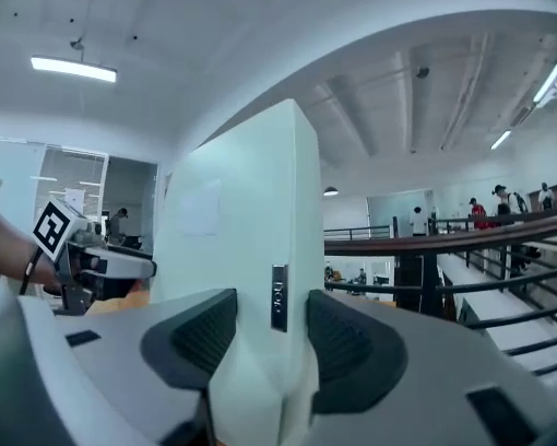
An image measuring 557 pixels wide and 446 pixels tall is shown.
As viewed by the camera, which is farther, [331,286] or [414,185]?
[414,185]

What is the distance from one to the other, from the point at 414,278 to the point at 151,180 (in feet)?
23.267

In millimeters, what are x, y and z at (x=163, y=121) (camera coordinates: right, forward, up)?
(-2288, 2479, 1980)

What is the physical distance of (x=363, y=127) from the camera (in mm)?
3978

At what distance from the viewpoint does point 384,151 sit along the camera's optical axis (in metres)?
5.233

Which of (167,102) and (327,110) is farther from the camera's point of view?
(327,110)

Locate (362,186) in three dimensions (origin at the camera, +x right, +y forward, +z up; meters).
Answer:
(3.488, 6.332, 1.481)

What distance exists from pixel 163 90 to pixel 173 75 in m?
0.399

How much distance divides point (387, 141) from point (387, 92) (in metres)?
2.386

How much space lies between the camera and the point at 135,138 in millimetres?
2130

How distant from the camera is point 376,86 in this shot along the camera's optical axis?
7.712ft

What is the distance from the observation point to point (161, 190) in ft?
8.338

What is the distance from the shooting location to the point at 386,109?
124.68 inches

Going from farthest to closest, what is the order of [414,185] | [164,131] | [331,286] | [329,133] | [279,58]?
[414,185]
[329,133]
[164,131]
[279,58]
[331,286]

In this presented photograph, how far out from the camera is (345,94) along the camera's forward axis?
2.794 m

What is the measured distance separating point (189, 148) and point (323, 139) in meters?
4.010

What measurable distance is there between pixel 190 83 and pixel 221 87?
1270 millimetres

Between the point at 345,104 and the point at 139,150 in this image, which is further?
the point at 345,104

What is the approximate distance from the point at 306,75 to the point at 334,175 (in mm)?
6410

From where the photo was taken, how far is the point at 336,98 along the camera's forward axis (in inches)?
113.71

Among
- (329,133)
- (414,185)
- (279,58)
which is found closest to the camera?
(279,58)

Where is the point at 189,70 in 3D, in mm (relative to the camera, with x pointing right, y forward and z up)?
(-1472, 1853, 2518)

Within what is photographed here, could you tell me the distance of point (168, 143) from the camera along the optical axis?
2615 millimetres
